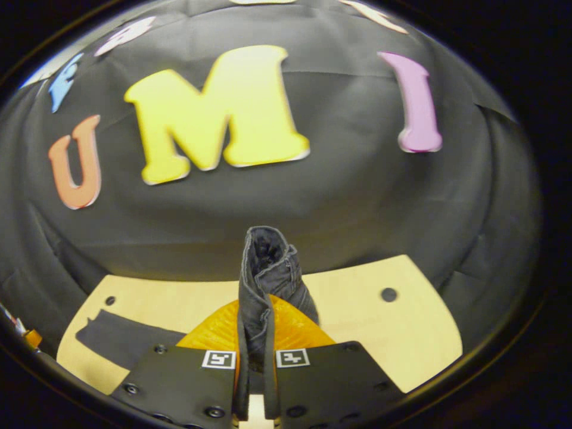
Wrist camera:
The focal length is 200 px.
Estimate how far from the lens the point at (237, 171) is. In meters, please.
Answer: 0.354 m
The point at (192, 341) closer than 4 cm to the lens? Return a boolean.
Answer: False
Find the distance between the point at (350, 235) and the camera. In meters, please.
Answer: 0.455 m
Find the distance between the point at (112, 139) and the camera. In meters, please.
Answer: 0.272 m
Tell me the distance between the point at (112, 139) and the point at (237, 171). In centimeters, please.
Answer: 32.4 cm
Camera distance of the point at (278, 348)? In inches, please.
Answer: 2.7 in
